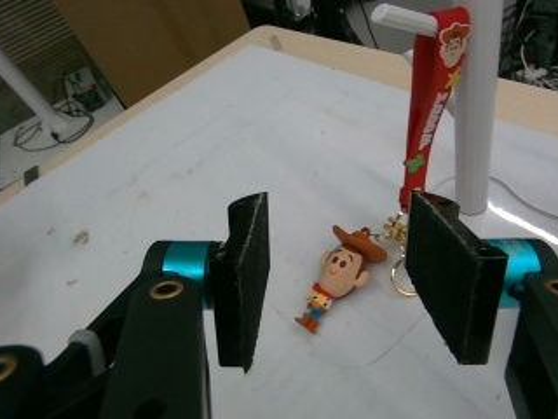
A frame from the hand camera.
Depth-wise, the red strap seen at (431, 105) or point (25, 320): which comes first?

the red strap seen at (431, 105)

